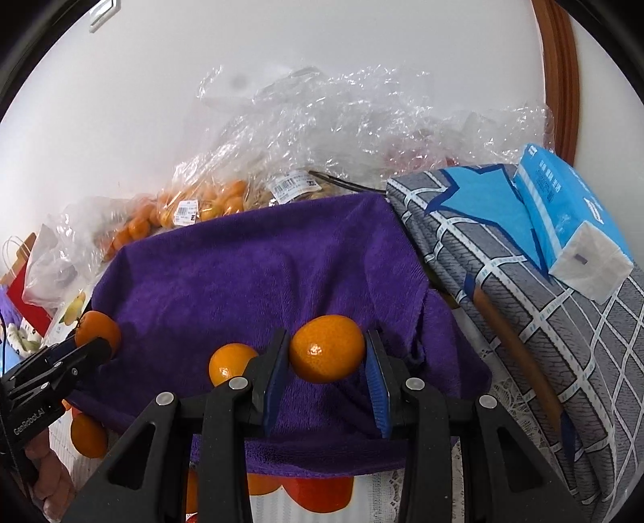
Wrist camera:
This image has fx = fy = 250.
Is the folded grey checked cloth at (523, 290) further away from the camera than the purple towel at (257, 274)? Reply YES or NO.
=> NO.
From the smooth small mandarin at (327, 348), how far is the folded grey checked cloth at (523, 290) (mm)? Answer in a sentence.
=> Measured in 3D, the distance from the smooth small mandarin at (327, 348) to the folded grey checked cloth at (523, 290) is 110 millimetres.
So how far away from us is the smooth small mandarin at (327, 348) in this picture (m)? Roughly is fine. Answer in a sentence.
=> The z-distance from the camera to the smooth small mandarin at (327, 348) is 0.10 metres.
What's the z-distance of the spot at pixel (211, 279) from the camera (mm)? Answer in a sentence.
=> The depth of the spot at pixel (211, 279) is 220 millimetres.
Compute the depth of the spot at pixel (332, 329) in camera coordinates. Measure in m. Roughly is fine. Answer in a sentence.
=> The distance from the camera to the spot at pixel (332, 329) is 0.11 metres.
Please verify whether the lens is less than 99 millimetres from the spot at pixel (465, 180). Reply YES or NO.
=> NO.
